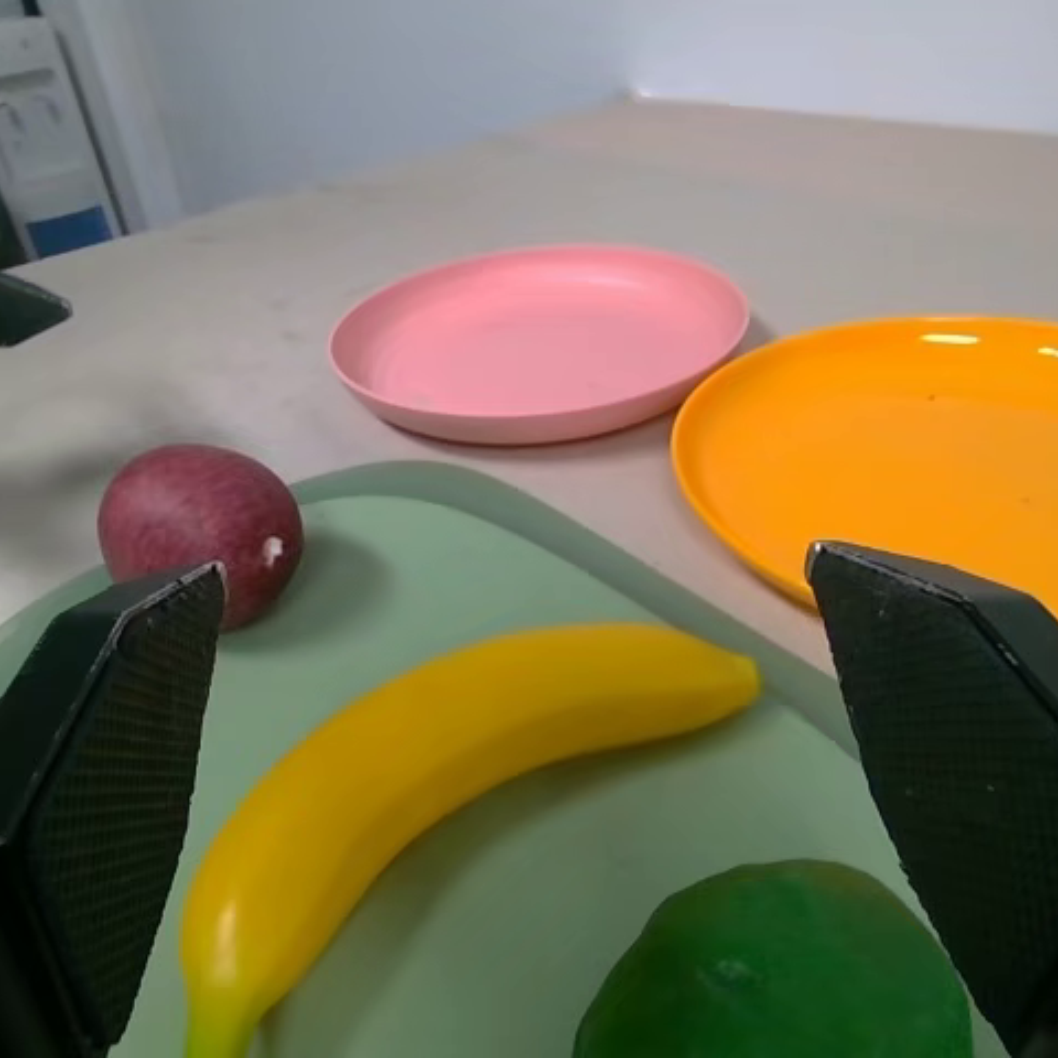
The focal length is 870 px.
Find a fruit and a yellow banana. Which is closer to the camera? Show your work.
Fruit: at (186, 505), depth ≈ 26.6 cm
Yellow banana: at (503, 706), depth ≈ 20.9 cm
Compare the depths: 20.9 < 26.6
Closer: yellow banana
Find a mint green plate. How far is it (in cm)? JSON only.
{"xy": [474, 953], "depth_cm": 18.0}
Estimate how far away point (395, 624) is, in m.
0.267
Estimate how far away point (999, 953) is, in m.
0.070
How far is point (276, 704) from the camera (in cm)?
24.8
